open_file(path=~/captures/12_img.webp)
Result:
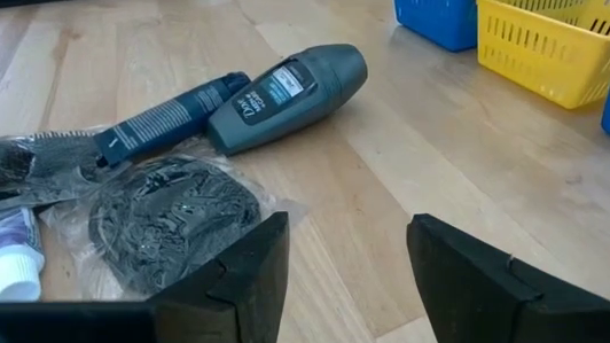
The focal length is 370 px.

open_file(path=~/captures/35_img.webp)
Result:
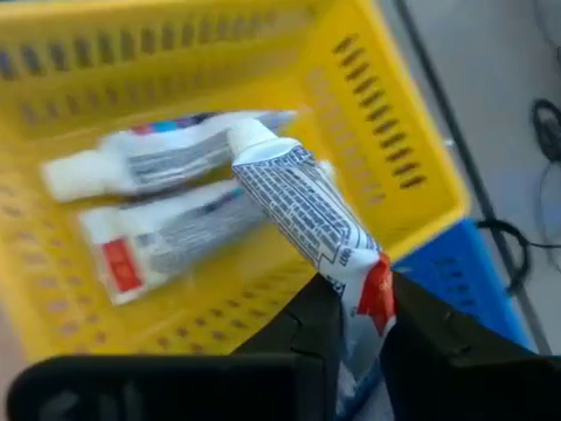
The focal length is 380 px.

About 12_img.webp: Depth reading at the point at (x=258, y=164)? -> I'd estimate 0.227 m.
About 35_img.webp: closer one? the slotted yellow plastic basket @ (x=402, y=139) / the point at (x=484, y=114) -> The slotted yellow plastic basket @ (x=402, y=139) is nearer the lens.
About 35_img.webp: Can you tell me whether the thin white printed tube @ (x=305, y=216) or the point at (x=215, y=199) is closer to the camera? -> Going with the thin white printed tube @ (x=305, y=216).
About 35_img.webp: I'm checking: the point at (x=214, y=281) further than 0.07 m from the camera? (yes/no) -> yes
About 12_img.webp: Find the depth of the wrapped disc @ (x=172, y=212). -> Around 0.181 m.
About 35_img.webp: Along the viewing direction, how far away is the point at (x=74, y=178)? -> The point at (x=74, y=178) sits about 0.147 m away.
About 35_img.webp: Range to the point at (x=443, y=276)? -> The point at (x=443, y=276) sits about 0.168 m away.
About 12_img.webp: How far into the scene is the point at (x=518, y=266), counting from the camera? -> That's 0.072 m.
